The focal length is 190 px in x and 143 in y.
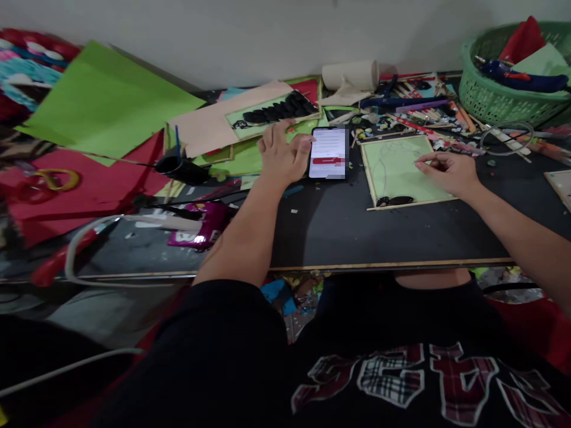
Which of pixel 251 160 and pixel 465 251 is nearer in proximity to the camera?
pixel 465 251

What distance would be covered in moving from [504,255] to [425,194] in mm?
182

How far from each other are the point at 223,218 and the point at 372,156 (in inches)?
12.74

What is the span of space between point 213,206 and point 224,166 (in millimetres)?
134

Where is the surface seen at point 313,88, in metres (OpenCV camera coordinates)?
(0.065, -0.422, 0.493)

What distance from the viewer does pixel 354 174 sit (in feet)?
1.171

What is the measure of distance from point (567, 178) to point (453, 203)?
0.746ft

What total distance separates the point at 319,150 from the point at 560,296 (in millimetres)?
481

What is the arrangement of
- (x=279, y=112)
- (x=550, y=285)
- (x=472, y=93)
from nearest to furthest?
(x=550, y=285)
(x=472, y=93)
(x=279, y=112)

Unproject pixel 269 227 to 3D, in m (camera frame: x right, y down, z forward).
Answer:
(-0.021, 0.029, 0.347)

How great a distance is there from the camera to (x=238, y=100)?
581mm

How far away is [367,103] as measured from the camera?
397 mm

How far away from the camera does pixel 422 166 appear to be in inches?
9.87

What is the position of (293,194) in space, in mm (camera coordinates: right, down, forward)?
(17, -49, 398)

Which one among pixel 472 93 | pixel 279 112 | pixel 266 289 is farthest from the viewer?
pixel 266 289

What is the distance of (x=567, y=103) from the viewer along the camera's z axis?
12.9 centimetres

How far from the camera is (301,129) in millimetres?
452

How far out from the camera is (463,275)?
0.269m

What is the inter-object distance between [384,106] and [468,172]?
0.966 ft

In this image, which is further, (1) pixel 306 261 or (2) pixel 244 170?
(2) pixel 244 170

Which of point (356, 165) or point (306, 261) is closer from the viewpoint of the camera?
point (306, 261)

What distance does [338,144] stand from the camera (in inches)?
14.68

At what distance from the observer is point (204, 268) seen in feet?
1.061
